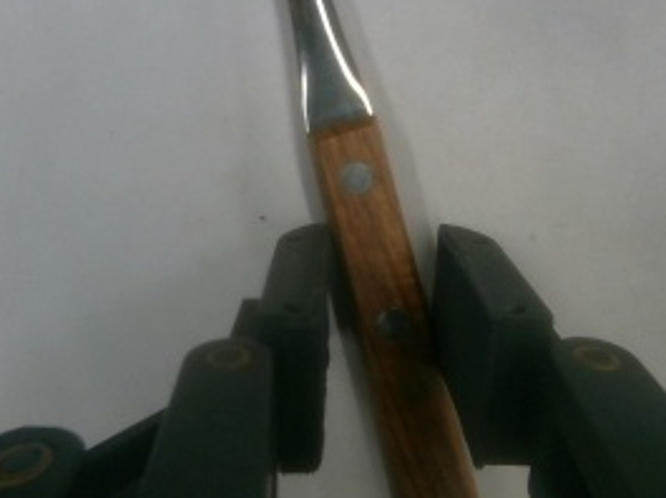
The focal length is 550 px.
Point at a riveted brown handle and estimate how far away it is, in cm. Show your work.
Location: (428, 469)
Opposite edges: (359, 341), (425, 324)
Span in the image = sqrt((425 - 359)^2 + (341 - 324)^2) = 68 px
Physical span: about 1.3 cm
Depth = focal length * physical span / span in the image = 550 * 1.3 / 68 = 10.5 cm
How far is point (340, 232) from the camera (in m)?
0.100
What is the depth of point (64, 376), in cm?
11.1
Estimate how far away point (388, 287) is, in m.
0.097
